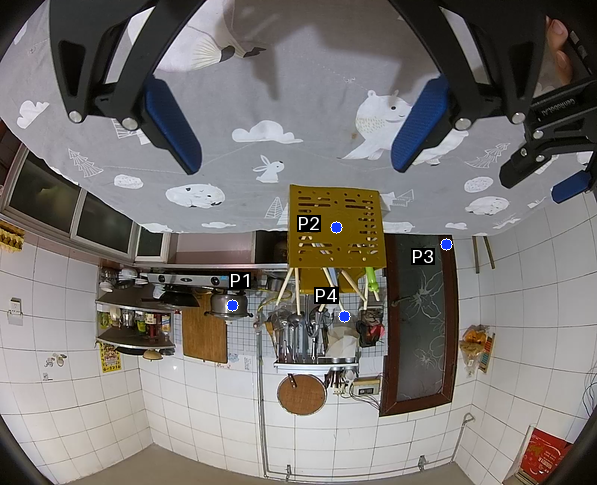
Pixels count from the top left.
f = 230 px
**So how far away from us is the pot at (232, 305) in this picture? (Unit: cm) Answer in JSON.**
{"answer_cm": 132}

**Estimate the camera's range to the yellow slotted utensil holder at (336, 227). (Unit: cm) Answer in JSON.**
{"answer_cm": 35}

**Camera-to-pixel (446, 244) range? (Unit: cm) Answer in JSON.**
{"answer_cm": 160}

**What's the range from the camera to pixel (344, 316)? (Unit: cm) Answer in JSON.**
{"answer_cm": 156}

